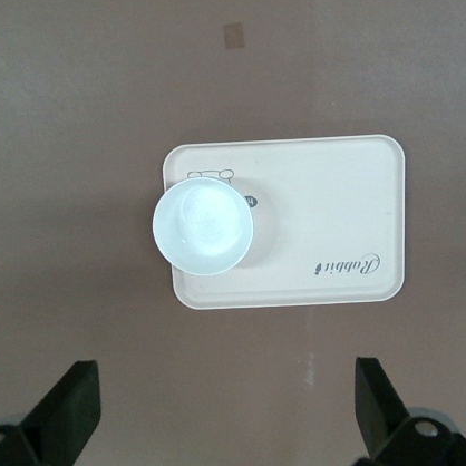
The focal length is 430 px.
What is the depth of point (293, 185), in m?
0.558
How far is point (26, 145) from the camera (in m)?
0.555
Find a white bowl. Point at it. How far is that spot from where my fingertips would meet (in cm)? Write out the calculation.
Where the fingertips would meet: pixel (229, 366), depth ~ 16.4 cm
White bowl: pixel (202, 226), depth ~ 55.4 cm
Ahead = object depth - fingertip depth = 55.4 - 16.4 = 39.0 cm
Right of the fingertips ~ -5.9 cm
Down from the fingertips ~ -3.2 cm
Straight-line distance = sqrt(ahead**2 + right**2 + down**2) = sqrt(39.0**2 + (-5.9)**2 + (-3.2)**2) = 39.6 cm
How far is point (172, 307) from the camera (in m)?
0.590
